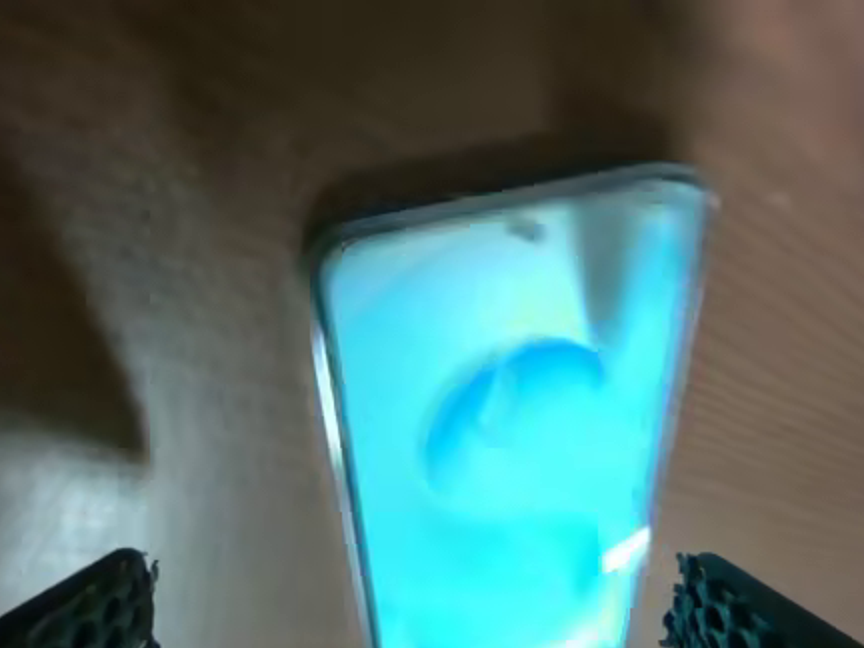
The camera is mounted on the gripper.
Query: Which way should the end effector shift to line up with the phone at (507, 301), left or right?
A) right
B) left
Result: A
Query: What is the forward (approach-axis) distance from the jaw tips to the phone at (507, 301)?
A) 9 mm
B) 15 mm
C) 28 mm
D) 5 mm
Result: C
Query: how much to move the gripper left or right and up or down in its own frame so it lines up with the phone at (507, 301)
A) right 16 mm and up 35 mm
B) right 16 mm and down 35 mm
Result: A
